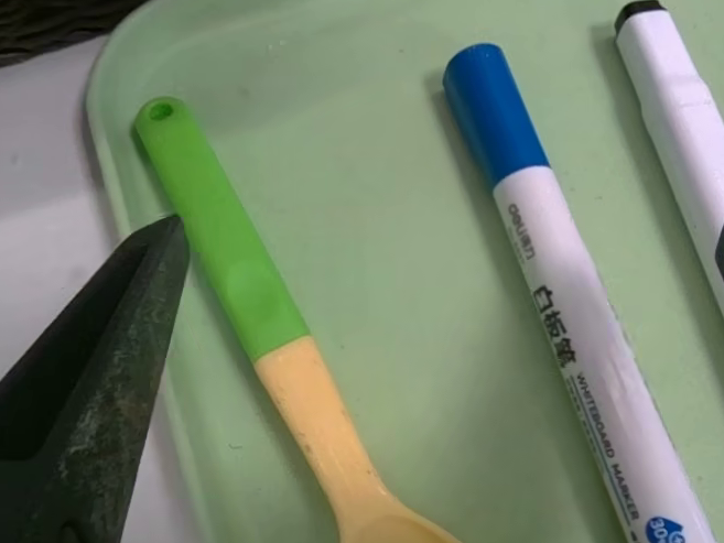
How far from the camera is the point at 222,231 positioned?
6.66 inches

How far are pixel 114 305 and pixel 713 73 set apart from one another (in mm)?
177

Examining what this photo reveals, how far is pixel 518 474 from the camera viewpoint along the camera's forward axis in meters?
0.160

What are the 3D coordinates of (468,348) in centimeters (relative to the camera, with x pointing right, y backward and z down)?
(2.6, -17.0, 1.8)

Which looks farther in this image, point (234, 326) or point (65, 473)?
point (234, 326)

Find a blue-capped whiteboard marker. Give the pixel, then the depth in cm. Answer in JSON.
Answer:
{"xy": [583, 361], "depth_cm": 15.4}

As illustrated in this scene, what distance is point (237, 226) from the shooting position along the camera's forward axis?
0.170m

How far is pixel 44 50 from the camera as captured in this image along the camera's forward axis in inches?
7.80

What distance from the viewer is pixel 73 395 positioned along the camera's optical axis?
0.083 m

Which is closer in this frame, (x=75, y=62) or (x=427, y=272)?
(x=427, y=272)

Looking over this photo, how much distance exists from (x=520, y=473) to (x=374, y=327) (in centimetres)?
4.8

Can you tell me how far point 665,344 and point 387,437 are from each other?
0.071 metres

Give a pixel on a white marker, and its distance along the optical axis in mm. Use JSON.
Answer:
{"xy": [682, 118], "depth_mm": 175}

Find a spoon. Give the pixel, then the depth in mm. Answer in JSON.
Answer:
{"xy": [241, 273], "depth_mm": 165}

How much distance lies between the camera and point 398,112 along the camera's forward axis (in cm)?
19.5

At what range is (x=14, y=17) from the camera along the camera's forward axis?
0.176m

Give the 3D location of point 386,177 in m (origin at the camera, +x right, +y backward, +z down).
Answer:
(0.007, -0.188, -0.025)

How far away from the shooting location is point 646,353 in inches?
6.63

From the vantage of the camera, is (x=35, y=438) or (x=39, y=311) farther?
(x=39, y=311)

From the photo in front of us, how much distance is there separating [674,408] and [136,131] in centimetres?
15.0
